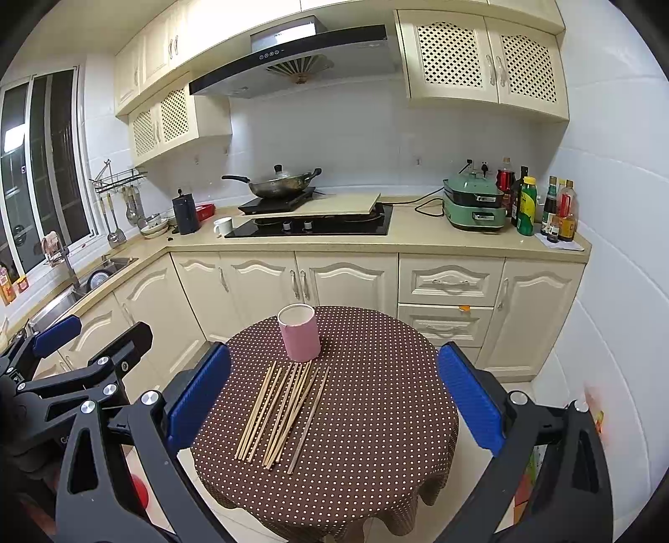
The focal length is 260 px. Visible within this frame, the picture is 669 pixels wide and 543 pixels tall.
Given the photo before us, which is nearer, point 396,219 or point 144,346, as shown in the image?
point 144,346

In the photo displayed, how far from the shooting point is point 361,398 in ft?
1.486

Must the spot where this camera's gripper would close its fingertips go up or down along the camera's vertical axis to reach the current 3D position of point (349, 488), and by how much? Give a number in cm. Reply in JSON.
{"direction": "down", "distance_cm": 29.3}

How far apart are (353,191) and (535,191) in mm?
945

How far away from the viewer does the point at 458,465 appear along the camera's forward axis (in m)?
0.708

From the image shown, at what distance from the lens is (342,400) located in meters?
0.452

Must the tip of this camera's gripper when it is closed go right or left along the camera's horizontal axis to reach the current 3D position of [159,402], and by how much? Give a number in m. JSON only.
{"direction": "left", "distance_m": 0.061}

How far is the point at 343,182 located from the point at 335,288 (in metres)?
0.665

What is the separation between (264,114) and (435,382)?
154.8 cm

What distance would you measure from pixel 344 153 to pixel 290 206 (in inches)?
19.38

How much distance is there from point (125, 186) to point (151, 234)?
16.73 inches

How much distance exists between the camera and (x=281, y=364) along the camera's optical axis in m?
0.550

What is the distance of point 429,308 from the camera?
965mm

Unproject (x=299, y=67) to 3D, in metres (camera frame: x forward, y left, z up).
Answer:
(0.884, 0.155, 0.923)

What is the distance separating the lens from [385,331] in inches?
24.30

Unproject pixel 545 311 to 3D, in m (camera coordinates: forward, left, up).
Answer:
(0.808, -0.895, -0.166)

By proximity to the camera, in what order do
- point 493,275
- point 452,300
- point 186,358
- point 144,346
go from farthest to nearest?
point 186,358 → point 452,300 → point 493,275 → point 144,346

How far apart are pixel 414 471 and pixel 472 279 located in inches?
28.81

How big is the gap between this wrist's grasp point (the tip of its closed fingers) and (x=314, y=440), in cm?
35.6

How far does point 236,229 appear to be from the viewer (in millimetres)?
1242

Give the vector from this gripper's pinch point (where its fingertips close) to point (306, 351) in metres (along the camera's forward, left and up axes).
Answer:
(0.411, 0.061, -0.136)

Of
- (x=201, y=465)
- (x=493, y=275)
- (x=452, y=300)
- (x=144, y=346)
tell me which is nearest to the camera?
(x=144, y=346)

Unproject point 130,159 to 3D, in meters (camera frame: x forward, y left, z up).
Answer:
(1.289, 1.470, 0.816)

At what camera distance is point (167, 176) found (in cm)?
165.2

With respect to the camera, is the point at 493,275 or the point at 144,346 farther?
the point at 493,275

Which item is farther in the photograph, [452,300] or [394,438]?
[452,300]

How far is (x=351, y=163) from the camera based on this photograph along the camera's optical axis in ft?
4.312
